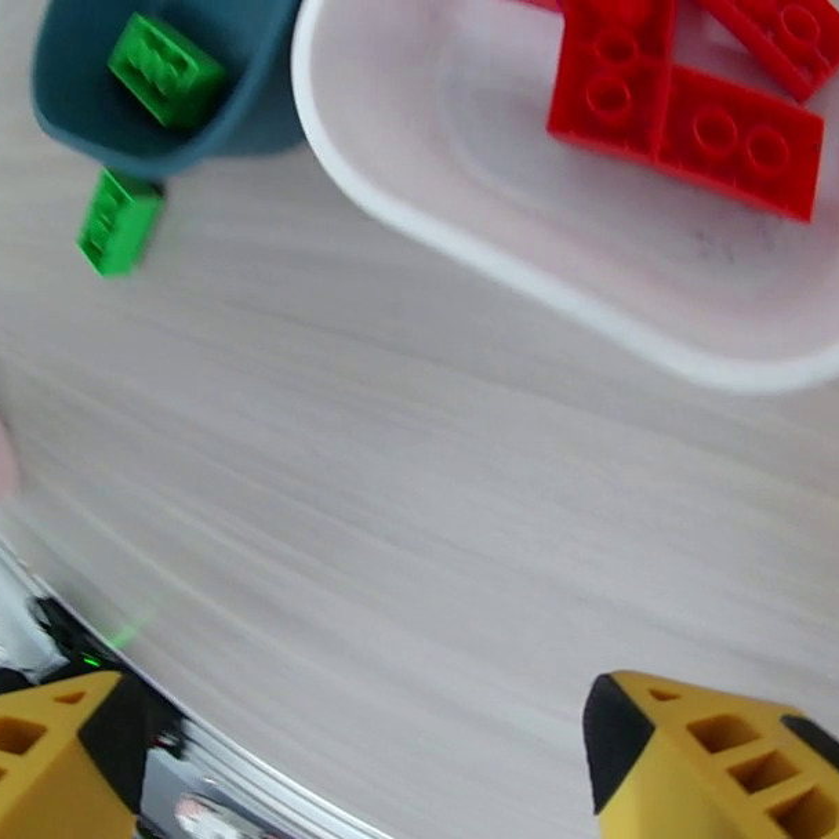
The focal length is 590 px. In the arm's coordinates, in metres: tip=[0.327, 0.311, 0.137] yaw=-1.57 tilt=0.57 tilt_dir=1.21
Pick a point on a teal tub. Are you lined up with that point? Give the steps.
Teal tub: at (243, 123)
Spot straight below the gripper: (568, 479)
Offset right in the picture ≈ -0.086 m
Offset up in the picture ≈ 0.115 m
Picture right, in the arm's axes = (cos(yaw), sin(yaw)) = (cos(-1.57), sin(-1.57)) = (0.001, -1.000)
Picture up, in the arm's axes = (-sin(yaw), cos(yaw)) = (1.000, 0.001)
Move = offset right · picture right + offset up · picture up = -0.086 · (0.001, -1.000) + 0.115 · (1.000, 0.001) = (0.115, 0.086) m
Goal = tip + move = (0.327, 0.311) + (0.115, 0.086) = (0.442, 0.397) m
Distance to move = √(0.115² + 0.086²) = 0.144 m
Lined up (within 0.02 m)? 0.144 ≥ 0.02, so no
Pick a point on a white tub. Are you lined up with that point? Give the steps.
White tub: at (450, 229)
Spot straight below the gripper: (568, 479)
Offset right in the picture ≈ -0.016 m
Offset up in the picture ≈ 0.078 m
Picture right, in the arm's axes = (cos(yaw), sin(yaw)) = (cos(-1.57), sin(-1.57)) = (0.001, -1.000)
Picture up, in the arm's axes = (-sin(yaw), cos(yaw)) = (1.000, 0.001)
Move = offset right · picture right + offset up · picture up = -0.016 · (0.001, -1.000) + 0.078 · (1.000, 0.001) = (0.078, 0.016) m
Goal = tip + move = (0.327, 0.311) + (0.078, 0.016) = (0.405, 0.327) m
Distance to move = √(0.078² + 0.016²) = 0.080 m
Lined up (within 0.02 m)? 0.080 ≥ 0.02, so no
